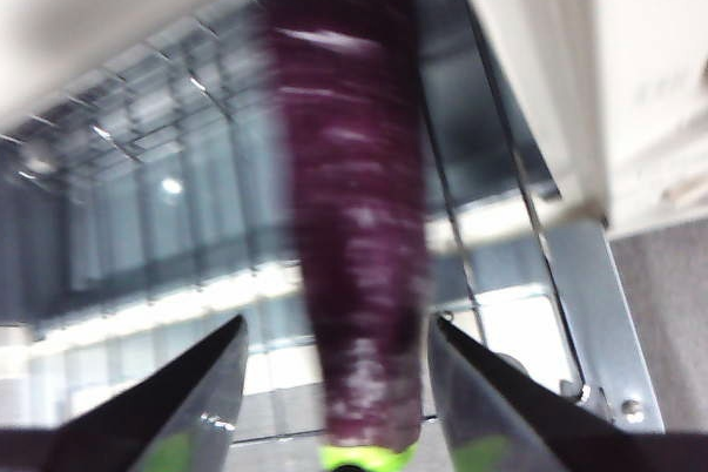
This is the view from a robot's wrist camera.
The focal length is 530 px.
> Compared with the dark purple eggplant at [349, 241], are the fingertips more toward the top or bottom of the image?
Bottom.
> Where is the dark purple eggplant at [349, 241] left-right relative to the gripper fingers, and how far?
Right: 0.2 cm.
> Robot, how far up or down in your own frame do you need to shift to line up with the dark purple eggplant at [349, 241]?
Up: 2.5 cm.
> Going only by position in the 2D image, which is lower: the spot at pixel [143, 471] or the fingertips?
The spot at pixel [143, 471].
